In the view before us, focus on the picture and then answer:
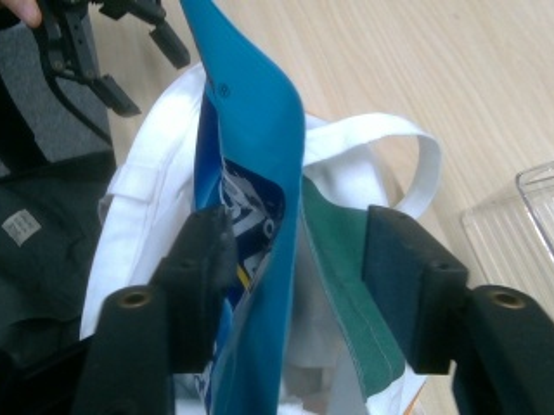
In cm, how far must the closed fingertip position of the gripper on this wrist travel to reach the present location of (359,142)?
16.3

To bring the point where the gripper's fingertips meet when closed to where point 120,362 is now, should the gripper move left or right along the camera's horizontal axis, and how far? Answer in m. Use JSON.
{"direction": "left", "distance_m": 0.026}

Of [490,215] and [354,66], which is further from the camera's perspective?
[354,66]

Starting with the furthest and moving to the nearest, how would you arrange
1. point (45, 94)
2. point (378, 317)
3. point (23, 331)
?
point (45, 94) > point (23, 331) > point (378, 317)

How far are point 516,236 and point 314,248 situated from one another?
22.4cm

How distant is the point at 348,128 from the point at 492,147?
0.640 feet

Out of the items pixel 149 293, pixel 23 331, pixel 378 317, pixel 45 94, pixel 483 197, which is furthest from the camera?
pixel 45 94

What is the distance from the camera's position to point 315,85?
38.2cm

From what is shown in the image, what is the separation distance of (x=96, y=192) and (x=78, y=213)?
0.03 meters

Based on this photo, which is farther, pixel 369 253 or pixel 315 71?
pixel 315 71

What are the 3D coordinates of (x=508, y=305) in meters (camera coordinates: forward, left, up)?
(0.067, -0.041, -0.017)

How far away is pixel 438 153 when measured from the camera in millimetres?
291

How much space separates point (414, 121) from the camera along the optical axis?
376 mm

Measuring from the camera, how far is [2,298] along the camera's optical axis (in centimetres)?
31.6

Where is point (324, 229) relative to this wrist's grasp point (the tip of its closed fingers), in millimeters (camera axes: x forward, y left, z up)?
(145, -28, -8)

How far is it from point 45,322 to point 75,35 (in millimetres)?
250

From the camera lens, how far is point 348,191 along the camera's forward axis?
272mm

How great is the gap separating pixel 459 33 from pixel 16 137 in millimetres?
569

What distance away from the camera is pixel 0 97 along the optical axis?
17.10 inches

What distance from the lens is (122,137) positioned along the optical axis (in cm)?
35.0

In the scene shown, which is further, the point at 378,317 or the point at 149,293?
the point at 378,317

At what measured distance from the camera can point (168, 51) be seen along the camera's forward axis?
1.106ft

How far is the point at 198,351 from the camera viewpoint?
0.242 ft

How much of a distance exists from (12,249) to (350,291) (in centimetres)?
35.8

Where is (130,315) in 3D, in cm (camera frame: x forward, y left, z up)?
(6.1, 2.4, -1.8)

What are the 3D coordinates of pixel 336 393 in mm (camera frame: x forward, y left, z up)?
(250, -39, -123)

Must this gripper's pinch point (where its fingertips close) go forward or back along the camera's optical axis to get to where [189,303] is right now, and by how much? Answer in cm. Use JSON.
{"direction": "back", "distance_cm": 4.1}
